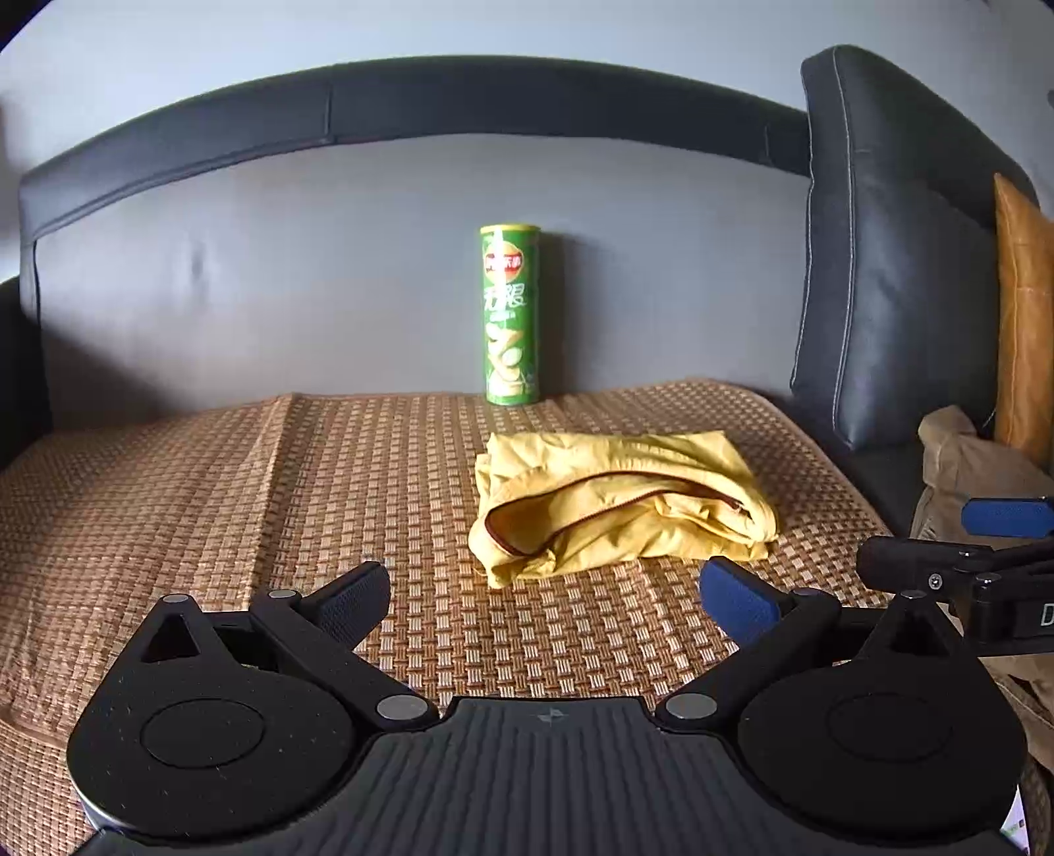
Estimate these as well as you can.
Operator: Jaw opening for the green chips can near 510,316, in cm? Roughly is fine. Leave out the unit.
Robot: 6
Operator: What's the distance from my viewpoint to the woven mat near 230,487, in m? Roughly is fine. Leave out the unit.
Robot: 0.42
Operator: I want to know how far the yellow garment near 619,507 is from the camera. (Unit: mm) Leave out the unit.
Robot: 374
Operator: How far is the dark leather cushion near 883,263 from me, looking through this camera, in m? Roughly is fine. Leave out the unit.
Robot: 0.46
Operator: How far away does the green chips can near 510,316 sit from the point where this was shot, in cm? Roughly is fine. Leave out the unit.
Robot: 52
